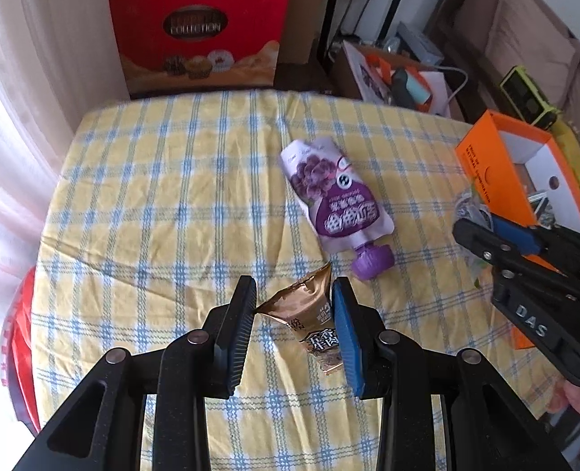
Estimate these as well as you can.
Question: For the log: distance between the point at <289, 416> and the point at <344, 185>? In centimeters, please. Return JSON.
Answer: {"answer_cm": 17.4}

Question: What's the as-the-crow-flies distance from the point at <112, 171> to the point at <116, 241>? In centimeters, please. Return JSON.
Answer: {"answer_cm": 7.1}

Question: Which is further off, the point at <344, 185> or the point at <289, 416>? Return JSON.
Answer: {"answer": "point at <344, 185>"}

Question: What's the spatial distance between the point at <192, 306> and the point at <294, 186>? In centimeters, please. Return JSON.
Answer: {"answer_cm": 11.3}

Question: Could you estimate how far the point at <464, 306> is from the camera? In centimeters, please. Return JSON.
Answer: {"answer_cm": 20.9}

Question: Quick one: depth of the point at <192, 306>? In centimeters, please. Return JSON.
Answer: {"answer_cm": 17.8}

